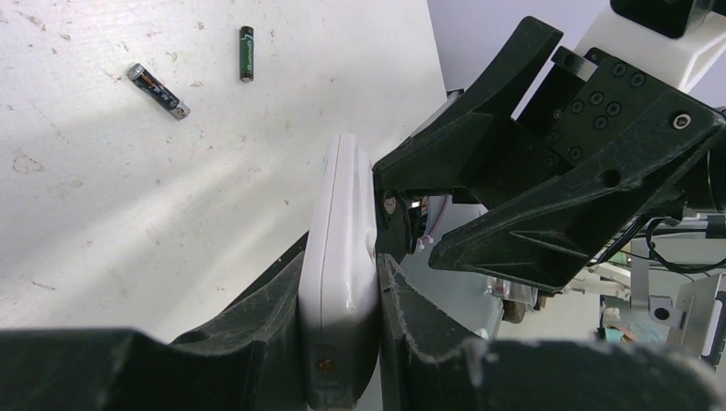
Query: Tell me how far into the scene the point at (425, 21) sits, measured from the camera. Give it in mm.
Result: 666
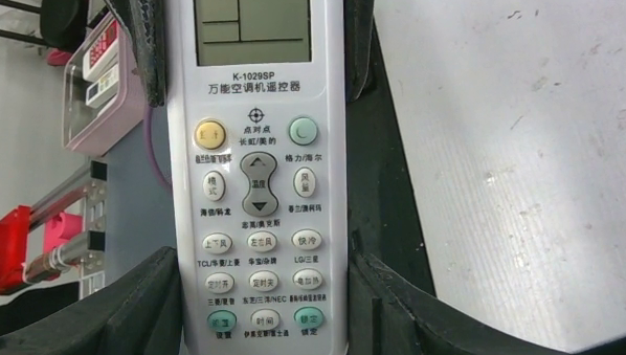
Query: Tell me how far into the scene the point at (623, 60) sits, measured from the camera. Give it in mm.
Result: 310
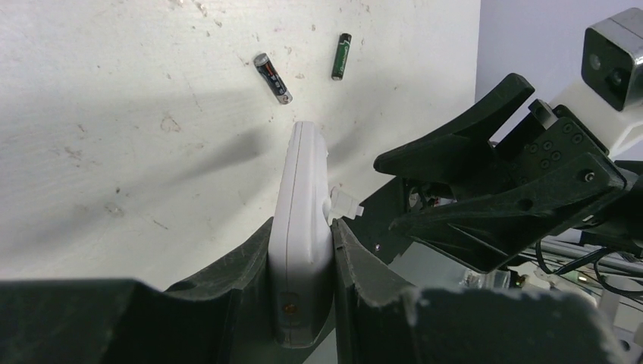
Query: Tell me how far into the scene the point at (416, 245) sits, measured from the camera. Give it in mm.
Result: 561
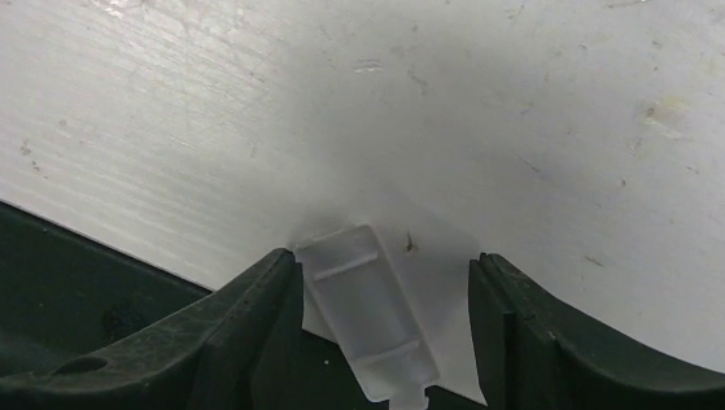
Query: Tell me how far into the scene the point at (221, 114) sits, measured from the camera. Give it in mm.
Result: 141
